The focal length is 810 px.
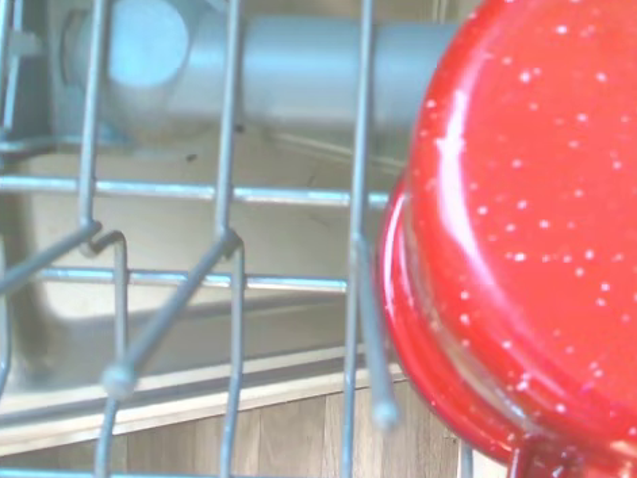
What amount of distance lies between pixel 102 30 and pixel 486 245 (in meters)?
0.130

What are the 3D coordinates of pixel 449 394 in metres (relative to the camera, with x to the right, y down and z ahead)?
(0.025, 0.029, 0.151)

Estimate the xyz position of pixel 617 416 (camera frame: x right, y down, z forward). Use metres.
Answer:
(0.037, 0.022, 0.100)

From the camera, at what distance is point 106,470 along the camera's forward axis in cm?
22.4

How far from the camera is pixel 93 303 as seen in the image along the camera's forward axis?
459 mm

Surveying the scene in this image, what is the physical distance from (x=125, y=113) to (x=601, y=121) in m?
0.134

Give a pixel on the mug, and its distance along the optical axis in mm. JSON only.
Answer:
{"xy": [607, 194], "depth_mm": 102}

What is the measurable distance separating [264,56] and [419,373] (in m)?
0.089

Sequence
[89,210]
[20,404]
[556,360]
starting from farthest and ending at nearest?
1. [20,404]
2. [89,210]
3. [556,360]

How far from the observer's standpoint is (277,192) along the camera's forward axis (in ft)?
0.637

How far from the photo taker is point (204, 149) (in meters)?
0.216

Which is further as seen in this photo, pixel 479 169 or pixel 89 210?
pixel 89 210

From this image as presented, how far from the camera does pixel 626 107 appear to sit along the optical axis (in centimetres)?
10.3

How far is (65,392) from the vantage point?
0.445m

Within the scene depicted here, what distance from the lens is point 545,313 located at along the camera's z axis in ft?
0.331

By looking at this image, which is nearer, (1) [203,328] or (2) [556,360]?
(2) [556,360]

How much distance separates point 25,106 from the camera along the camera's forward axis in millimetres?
204

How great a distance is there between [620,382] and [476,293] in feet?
0.067
